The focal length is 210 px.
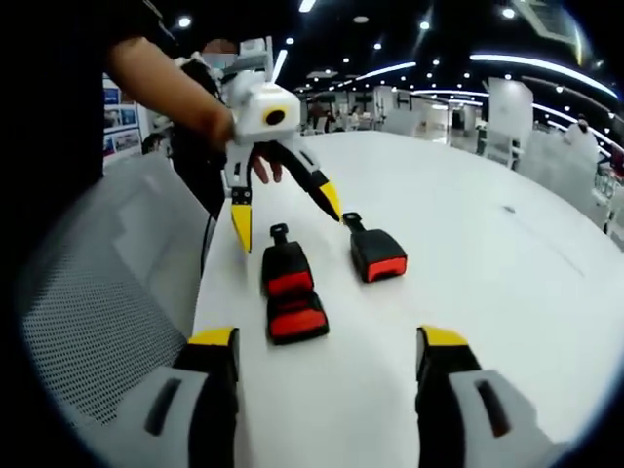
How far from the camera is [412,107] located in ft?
15.57

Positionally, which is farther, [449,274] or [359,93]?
[359,93]

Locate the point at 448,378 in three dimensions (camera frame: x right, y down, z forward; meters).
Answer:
(0.067, 0.073, 0.073)

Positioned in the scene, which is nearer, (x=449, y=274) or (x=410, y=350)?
(x=410, y=350)

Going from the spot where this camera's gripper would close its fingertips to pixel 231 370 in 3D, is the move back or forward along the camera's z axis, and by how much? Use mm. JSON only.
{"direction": "back", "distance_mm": 22}

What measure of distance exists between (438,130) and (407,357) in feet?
21.51

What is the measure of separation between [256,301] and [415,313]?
16.2 cm

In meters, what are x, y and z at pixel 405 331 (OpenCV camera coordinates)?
(0.076, 0.083, 0.159)

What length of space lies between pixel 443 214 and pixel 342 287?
245mm

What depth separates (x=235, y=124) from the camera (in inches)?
7.69

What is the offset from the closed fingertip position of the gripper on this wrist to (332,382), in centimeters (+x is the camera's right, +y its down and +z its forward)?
(0.6, 4.9, 0.4)

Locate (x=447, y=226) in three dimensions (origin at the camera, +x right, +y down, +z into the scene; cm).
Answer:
(20.7, -1.9, 29.0)

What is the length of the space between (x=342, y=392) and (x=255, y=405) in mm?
68

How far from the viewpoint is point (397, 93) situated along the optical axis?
467.2cm

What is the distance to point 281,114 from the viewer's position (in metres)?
0.19

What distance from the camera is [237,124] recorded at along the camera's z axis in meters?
0.19

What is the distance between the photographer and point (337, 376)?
0.437 feet

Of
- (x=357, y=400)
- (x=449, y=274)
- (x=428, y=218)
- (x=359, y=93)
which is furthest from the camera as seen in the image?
(x=359, y=93)

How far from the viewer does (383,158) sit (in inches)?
27.18

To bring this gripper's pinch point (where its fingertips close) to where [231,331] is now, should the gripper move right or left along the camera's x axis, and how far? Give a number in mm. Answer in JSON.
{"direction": "left", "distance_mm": 71}

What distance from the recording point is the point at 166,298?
7.23 inches

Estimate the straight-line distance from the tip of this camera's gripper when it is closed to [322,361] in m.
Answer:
0.04

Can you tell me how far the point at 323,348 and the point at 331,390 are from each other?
0.04 meters

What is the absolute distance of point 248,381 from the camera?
0.13 metres

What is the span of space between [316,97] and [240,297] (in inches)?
261.61

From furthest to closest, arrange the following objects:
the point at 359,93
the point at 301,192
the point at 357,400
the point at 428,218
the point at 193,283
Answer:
1. the point at 359,93
2. the point at 301,192
3. the point at 428,218
4. the point at 193,283
5. the point at 357,400
